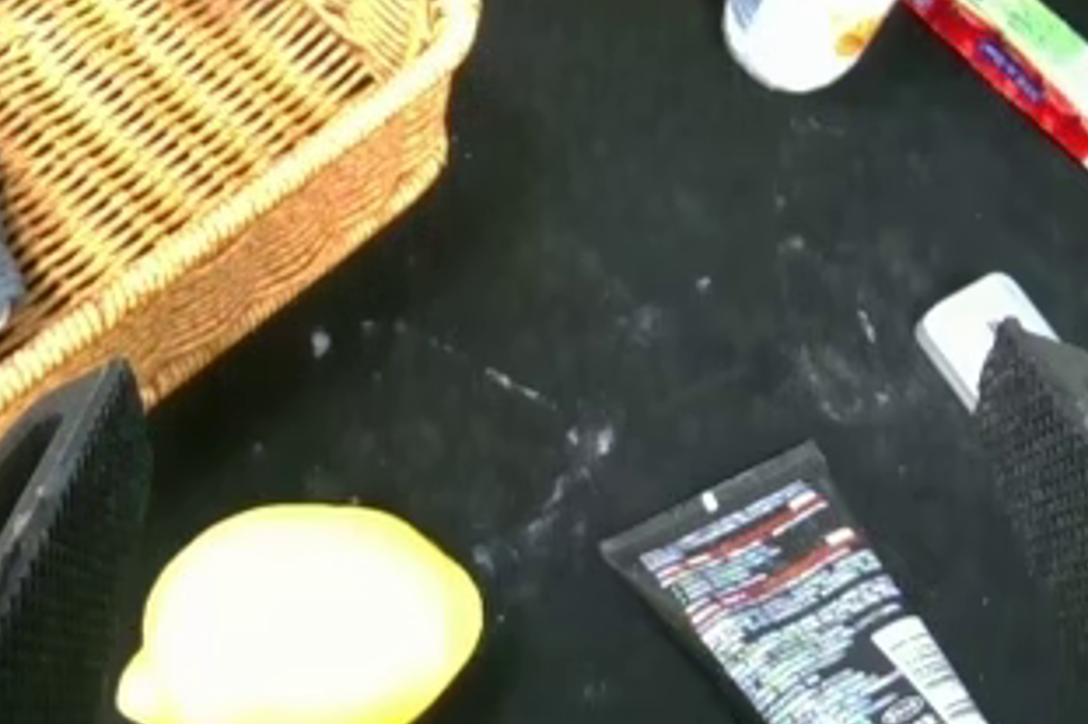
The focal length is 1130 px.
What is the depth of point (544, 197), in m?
0.37
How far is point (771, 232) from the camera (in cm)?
38.0
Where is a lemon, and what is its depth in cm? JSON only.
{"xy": [309, 613], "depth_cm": 26.2}
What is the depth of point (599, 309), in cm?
36.1
